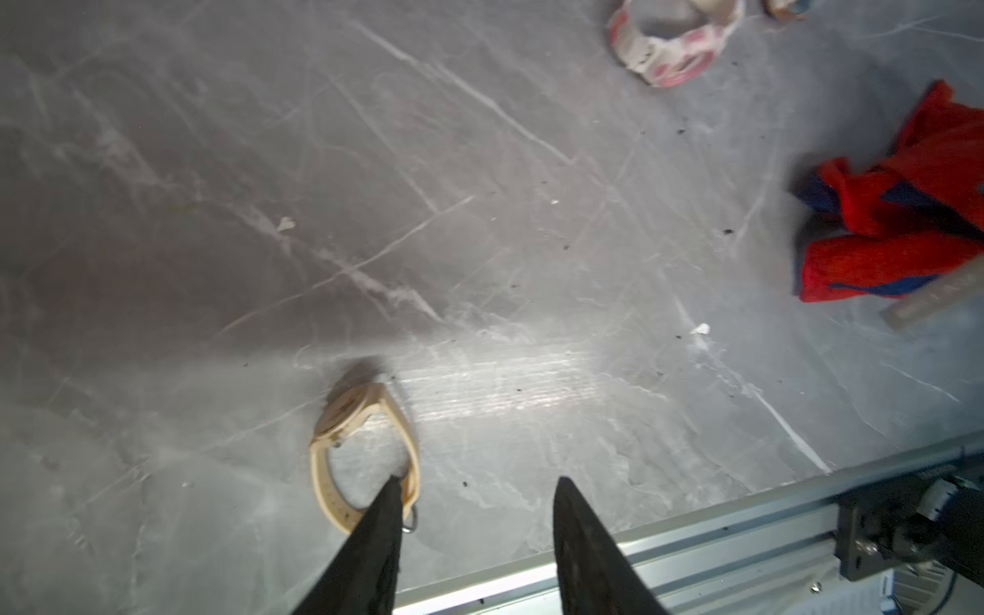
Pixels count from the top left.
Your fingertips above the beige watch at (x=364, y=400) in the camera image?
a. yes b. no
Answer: b. no
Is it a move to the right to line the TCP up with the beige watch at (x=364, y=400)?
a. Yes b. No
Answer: b. No
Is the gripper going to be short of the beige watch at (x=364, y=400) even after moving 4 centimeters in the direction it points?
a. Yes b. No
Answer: a. Yes
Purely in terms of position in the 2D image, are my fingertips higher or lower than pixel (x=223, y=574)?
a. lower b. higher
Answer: b. higher
